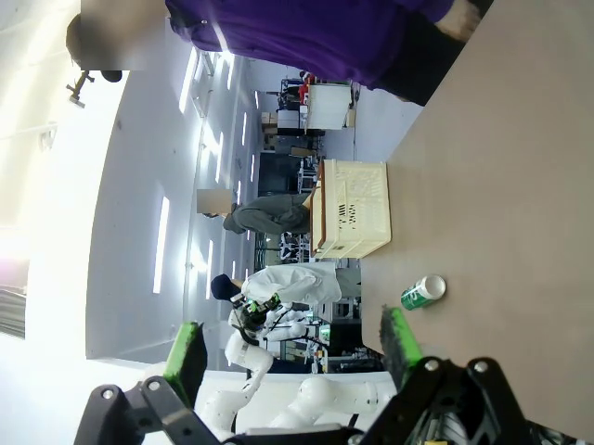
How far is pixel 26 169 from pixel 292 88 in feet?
12.61

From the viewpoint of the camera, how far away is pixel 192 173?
153.92 inches

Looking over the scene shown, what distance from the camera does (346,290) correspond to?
2.06 metres

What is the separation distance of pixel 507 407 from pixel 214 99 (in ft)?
15.97

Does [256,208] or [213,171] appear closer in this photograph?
[256,208]

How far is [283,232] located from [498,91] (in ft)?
6.13

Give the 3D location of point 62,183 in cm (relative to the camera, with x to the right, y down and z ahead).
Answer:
(-172.0, -34.2, 203.5)

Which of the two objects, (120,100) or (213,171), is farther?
(213,171)

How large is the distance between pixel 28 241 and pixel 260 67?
4094 millimetres

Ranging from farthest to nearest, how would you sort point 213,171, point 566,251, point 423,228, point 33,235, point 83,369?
point 213,171 > point 33,235 > point 83,369 > point 423,228 > point 566,251

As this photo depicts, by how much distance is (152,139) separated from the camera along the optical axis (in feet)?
9.48

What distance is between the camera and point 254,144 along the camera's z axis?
5.19m

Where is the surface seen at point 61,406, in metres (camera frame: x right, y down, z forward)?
(-1.596, 1.198, 1.650)

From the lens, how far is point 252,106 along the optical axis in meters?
5.05

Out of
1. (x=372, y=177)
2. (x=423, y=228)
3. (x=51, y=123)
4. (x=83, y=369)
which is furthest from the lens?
(x=51, y=123)

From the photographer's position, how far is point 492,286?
0.45 m

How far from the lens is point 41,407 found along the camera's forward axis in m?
1.62

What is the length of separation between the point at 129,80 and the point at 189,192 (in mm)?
1705

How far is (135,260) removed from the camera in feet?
8.64

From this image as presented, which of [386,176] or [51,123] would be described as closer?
[386,176]

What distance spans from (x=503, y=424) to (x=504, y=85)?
48.8cm

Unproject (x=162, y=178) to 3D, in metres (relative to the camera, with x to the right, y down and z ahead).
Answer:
(-1.342, -0.511, 3.156)

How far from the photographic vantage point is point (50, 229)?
1.95 meters
